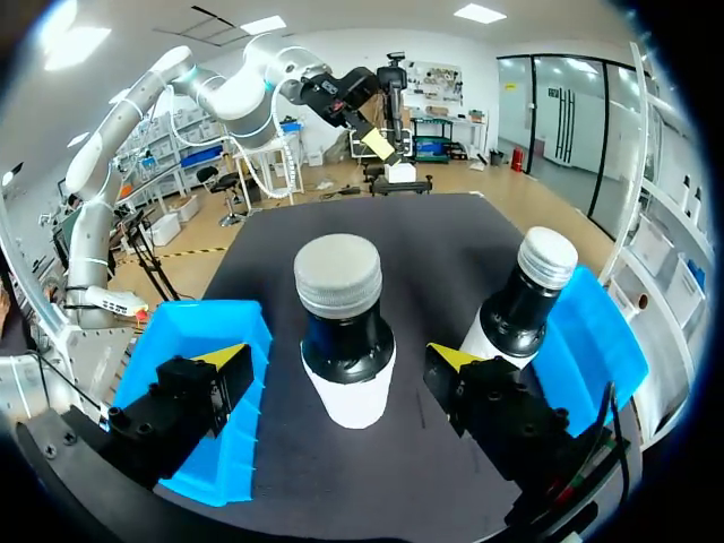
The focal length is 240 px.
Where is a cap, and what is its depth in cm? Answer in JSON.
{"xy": [337, 272], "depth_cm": 9.7}
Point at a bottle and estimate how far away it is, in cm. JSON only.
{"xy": [347, 344], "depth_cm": 11.4}
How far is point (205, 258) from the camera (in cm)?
178.7
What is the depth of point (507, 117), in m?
3.103
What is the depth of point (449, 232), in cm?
47.7
